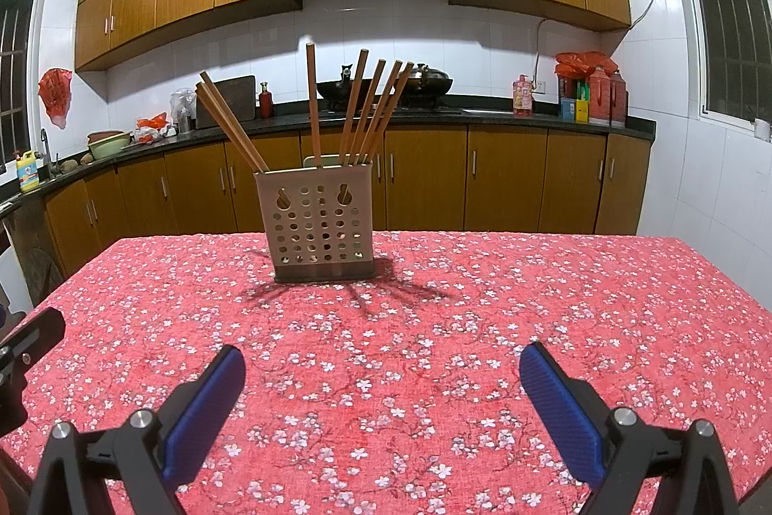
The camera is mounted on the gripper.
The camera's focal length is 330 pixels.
Between the red floral cloth and the utensil holder, the one that comes first in depth is the red floral cloth.
The estimated width of the utensil holder is 13 centimetres.
